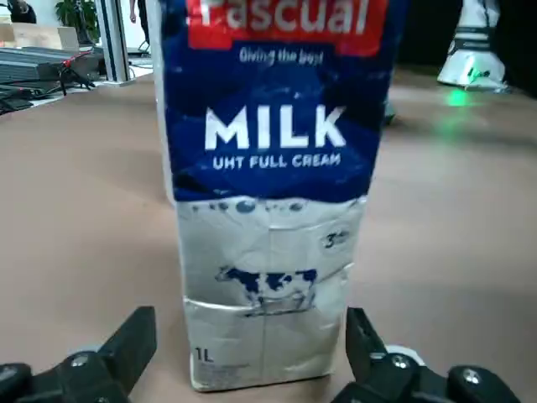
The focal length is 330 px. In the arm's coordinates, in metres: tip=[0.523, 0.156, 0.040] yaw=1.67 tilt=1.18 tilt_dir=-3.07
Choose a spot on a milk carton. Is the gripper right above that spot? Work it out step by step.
Milk carton: at (277, 84)
Where the gripper would land: (251, 363)
Gap right in the image ≈ 0.006 m
Gap up in the image ≈ -0.009 m (as if seen from straight overhead; perspective puts the point's pixel above the landing spot)
Image right, in the arm's axes = (cos(yaw), sin(yaw)) = (cos(1.67), sin(1.67)) = (-0.099, 0.995)
Image up, in the arm's axes = (-sin(yaw), cos(yaw)) = (-0.995, -0.099)
Move = gap right × image right + gap up × image up = 0.006 × (-0.099, 0.995) + (-0.009) × (-0.995, -0.099) = (0.008, 0.007) m
New position = tip + move = (0.523, 0.156) + (0.008, 0.007) = (0.531, 0.163) m
Length of the move = √(0.008² + 0.007²) = 0.011 m
Lined up (within 0.02 m)? 0.011 < 0.02, so yes
